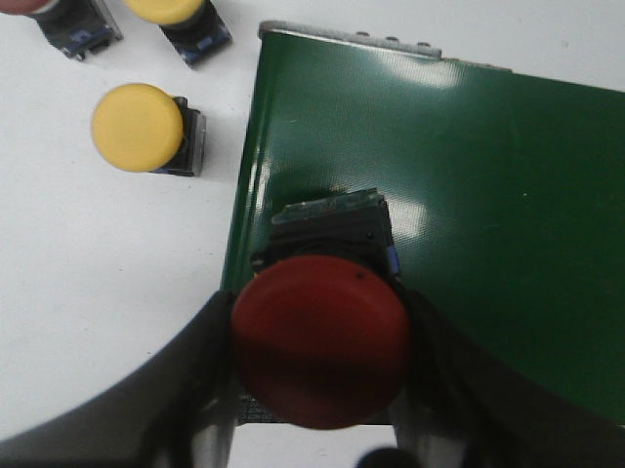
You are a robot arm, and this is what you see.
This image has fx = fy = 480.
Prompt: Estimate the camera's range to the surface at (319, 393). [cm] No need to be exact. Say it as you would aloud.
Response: Ten centimetres.

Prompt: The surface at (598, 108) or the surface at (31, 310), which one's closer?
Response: The surface at (598, 108).

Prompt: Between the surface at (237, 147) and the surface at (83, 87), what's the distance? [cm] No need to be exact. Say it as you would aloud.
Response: Nine centimetres.

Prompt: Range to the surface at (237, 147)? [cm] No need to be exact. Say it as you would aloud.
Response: Twenty-eight centimetres.

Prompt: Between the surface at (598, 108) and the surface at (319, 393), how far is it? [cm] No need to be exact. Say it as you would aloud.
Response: Nineteen centimetres.

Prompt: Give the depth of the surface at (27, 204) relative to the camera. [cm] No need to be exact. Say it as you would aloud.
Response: Twenty-eight centimetres.

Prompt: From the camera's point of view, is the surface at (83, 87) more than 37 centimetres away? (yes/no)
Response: No.

